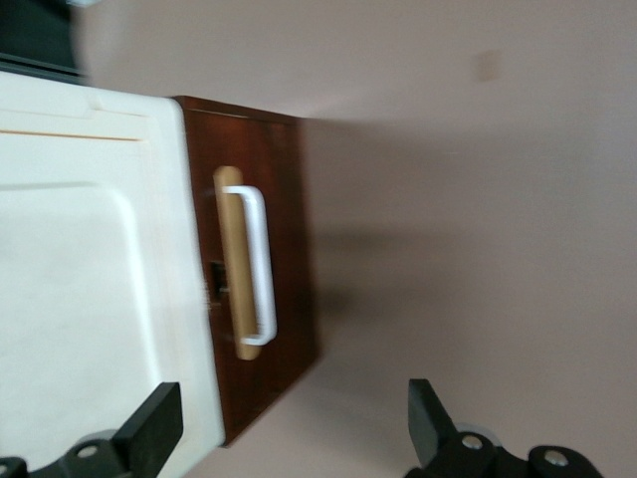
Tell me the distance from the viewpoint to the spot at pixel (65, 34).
70.7 cm
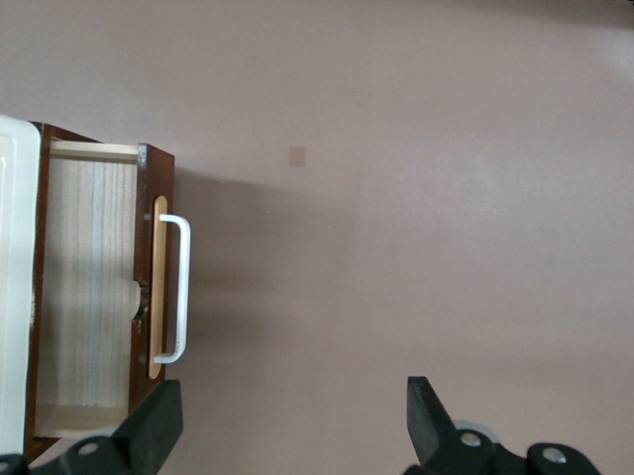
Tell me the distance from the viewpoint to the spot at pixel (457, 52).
55.1 cm
